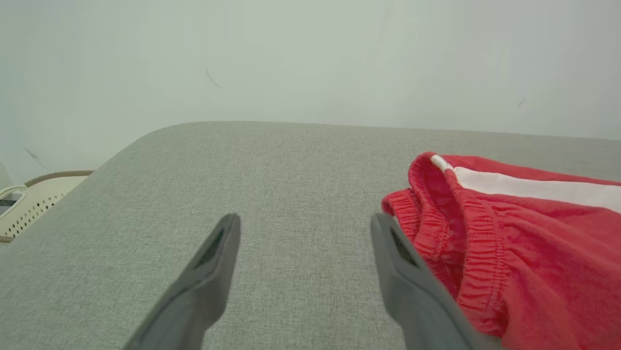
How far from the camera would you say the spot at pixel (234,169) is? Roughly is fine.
The spot at pixel (234,169) sits about 13 in away.

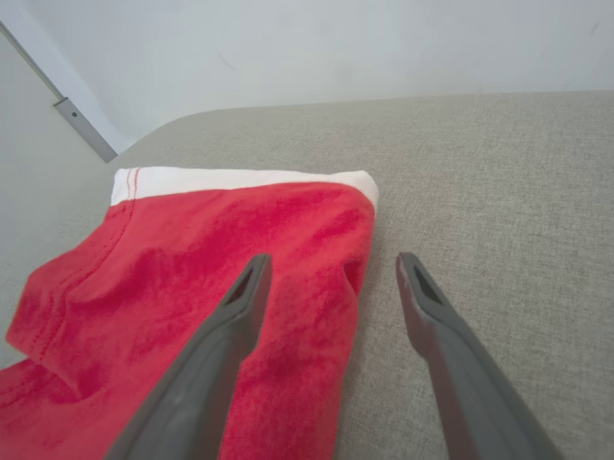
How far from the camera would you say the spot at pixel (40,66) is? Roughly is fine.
The spot at pixel (40,66) sits about 30 in away.

